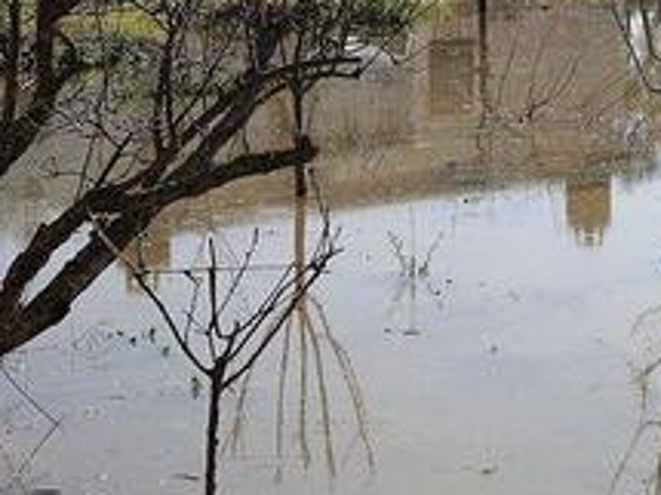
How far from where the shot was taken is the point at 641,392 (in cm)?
940

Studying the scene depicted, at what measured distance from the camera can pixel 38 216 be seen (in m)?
13.6

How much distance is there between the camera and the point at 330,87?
65.5ft

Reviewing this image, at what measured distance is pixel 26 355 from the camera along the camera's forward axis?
1003 cm

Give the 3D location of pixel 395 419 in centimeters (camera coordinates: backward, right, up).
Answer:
(-900, 26, -70)

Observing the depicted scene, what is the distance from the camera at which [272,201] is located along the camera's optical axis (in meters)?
14.0

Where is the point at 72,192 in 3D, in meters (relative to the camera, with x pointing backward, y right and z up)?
(-14.41, -1.67, 0.36)

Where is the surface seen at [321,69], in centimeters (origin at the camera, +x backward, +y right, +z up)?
(-891, -4, 72)

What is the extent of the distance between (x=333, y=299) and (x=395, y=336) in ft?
2.79

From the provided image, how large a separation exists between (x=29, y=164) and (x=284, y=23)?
7.14 m

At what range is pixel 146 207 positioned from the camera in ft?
25.9

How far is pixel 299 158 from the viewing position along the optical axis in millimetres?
7909

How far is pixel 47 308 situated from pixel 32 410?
115cm

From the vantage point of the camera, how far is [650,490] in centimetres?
804

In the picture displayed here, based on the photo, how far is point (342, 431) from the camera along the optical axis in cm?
887
